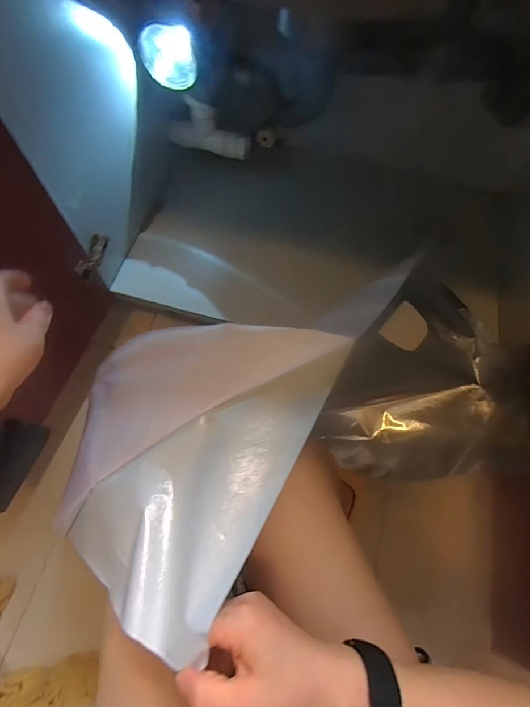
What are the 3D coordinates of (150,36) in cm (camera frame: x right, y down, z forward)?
(-19.5, -53.9, 61.2)

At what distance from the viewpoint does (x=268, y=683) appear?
22.7 cm

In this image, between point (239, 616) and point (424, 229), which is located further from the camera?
point (424, 229)

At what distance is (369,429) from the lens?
0.706 meters

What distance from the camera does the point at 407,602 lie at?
70.1cm

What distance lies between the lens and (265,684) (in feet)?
0.746

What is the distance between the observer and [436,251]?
2.457ft

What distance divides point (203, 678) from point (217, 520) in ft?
0.316

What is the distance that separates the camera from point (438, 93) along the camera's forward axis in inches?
24.90

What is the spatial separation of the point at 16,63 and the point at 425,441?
81.0 centimetres

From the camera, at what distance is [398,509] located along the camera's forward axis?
0.737 metres

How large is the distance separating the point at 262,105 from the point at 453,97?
1.130 ft

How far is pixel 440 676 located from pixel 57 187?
691 millimetres

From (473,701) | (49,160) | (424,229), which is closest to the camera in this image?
(473,701)

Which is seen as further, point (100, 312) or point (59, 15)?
point (100, 312)

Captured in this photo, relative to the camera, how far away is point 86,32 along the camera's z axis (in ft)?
1.689

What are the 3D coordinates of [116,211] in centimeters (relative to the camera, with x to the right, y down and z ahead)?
(-28.4, -27.0, 68.8)

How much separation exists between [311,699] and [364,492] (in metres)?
0.540

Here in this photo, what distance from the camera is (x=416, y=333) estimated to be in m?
0.710

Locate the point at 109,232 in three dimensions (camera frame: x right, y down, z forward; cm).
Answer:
(-29.5, -23.0, 68.5)

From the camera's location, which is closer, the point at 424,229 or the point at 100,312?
the point at 100,312

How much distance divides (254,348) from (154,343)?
0.125 m

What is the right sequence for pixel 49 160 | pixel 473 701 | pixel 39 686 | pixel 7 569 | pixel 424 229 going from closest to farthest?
pixel 473 701, pixel 49 160, pixel 39 686, pixel 7 569, pixel 424 229
